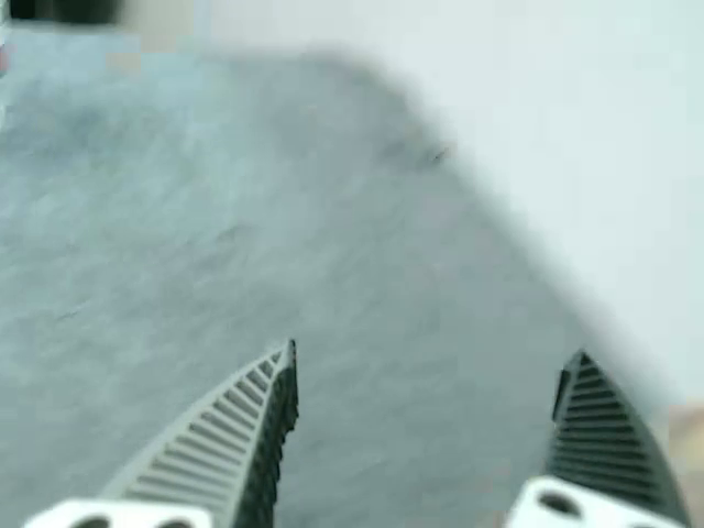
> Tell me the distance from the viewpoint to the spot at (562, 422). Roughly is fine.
Approximately 0.09m
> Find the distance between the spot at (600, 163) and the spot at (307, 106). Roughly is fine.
Approximately 0.28m
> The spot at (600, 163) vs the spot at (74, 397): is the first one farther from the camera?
Yes
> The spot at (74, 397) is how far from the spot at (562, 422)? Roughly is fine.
Approximately 0.16m
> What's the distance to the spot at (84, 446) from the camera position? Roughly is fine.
Approximately 0.17m
